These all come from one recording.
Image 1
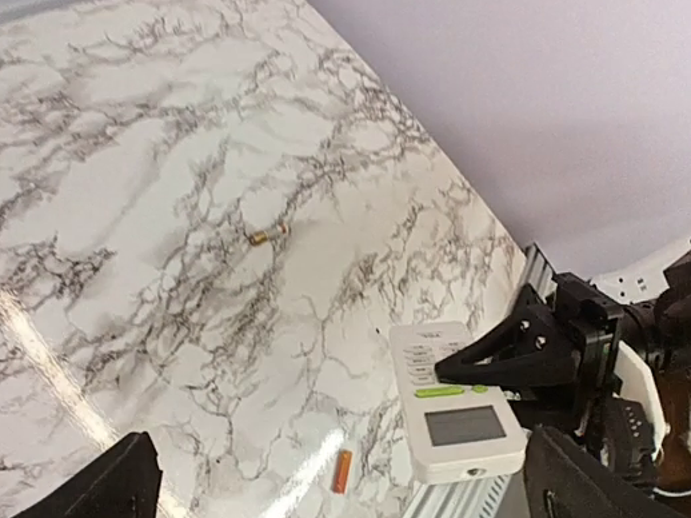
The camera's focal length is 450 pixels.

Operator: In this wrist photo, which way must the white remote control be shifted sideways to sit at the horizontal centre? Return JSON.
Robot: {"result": "left"}
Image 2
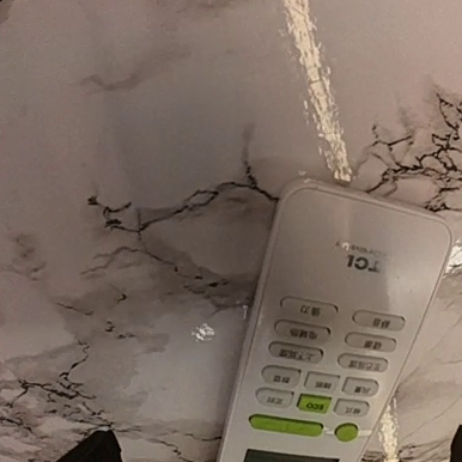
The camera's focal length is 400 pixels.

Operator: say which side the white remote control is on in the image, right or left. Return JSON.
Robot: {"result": "right"}
